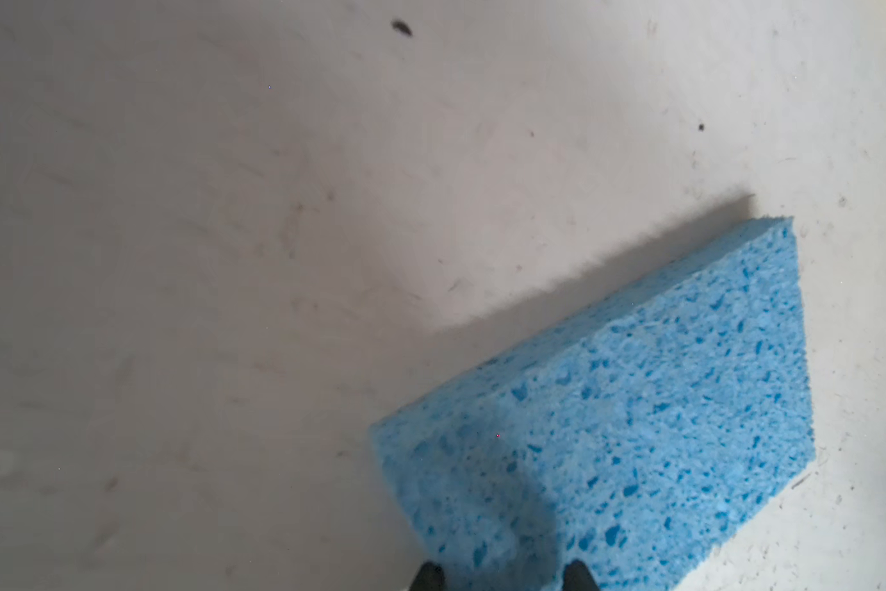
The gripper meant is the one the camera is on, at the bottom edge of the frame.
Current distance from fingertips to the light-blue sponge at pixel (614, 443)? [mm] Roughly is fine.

38 millimetres

